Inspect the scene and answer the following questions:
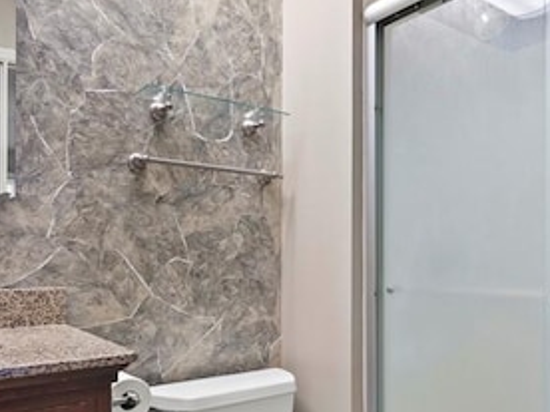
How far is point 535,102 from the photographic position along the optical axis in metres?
1.40

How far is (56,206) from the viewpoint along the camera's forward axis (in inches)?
61.6

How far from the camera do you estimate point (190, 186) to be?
71.0 inches

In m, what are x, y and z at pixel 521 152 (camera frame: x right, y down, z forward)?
(0.63, -0.13, 1.42)

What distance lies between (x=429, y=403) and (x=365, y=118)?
91 centimetres

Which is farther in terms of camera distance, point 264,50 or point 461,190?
point 264,50

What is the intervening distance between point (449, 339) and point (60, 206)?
1.16 metres

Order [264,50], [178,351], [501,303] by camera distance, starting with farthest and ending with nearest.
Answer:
[264,50] → [178,351] → [501,303]

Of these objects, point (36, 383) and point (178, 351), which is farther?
point (178, 351)

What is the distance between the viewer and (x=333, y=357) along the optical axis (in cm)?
174

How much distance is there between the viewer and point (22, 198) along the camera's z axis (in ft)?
4.99

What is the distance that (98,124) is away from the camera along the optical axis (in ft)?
5.45

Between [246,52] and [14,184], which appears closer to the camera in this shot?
[14,184]

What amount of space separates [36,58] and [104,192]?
0.39 m

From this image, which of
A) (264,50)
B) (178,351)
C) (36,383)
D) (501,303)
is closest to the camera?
(36,383)

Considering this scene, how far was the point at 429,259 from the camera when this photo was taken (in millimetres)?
1621

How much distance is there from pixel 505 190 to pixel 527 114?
0.20 meters

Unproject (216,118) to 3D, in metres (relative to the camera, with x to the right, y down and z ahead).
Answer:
(-0.19, -0.28, 1.88)

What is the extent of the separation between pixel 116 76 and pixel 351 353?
110cm

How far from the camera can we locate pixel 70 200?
5.21ft

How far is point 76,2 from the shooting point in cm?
167

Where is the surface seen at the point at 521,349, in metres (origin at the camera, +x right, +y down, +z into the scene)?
(0.64, 0.37, 1.36)

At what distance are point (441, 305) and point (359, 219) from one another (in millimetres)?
378
